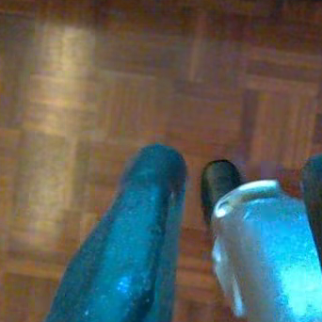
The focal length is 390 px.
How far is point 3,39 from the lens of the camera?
2.290ft

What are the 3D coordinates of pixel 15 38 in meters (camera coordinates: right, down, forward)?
(-0.250, -0.214, 0.694)

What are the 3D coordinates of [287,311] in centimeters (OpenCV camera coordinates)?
(4.8, 5.7, 13.9)

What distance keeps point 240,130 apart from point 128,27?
0.262 meters

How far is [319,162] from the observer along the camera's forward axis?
92 mm

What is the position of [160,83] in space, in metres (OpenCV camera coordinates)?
(0.001, -0.135, 0.665)

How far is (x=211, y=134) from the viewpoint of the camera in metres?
0.670

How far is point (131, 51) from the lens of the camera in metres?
0.664

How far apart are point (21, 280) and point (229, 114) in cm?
47.8

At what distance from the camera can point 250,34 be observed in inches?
24.71

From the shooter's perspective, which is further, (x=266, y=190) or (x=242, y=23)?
(x=242, y=23)

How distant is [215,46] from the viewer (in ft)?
2.103

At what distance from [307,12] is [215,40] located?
0.162 m

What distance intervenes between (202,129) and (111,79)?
0.181m

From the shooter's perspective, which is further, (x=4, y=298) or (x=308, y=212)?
(x=4, y=298)

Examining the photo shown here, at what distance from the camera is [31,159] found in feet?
2.310

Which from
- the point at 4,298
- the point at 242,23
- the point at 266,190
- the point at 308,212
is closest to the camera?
the point at 308,212

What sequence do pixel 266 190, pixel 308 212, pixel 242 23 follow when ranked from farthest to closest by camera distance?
1. pixel 242 23
2. pixel 266 190
3. pixel 308 212

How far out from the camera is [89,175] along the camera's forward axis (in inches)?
27.50

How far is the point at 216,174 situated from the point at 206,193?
0.117ft

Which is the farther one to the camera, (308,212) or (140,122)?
(140,122)

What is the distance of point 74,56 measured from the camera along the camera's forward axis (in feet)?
2.231
